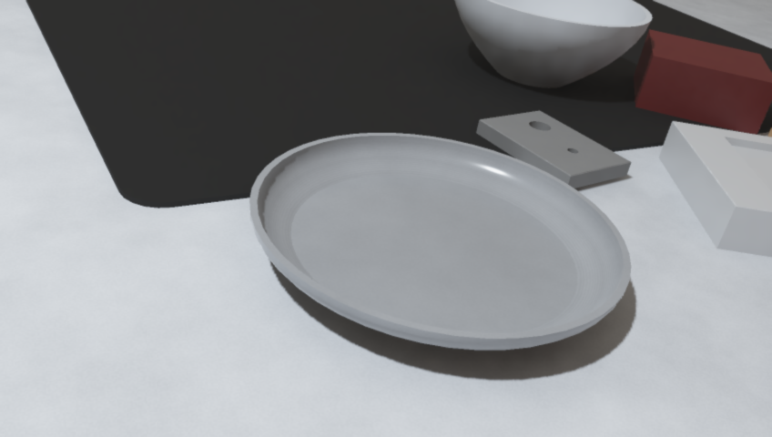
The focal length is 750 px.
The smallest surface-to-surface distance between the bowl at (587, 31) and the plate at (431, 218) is 12.8 cm.
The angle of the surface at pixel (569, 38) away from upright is 21 degrees.
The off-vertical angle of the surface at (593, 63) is 37 degrees.
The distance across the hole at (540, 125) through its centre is 1.3 cm.
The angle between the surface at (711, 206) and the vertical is 0 degrees.
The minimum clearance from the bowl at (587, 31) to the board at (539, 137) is 4.3 cm.
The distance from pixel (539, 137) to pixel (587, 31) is 8.6 cm.
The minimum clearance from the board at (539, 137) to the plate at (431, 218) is 3.0 cm.
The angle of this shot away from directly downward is 60 degrees.
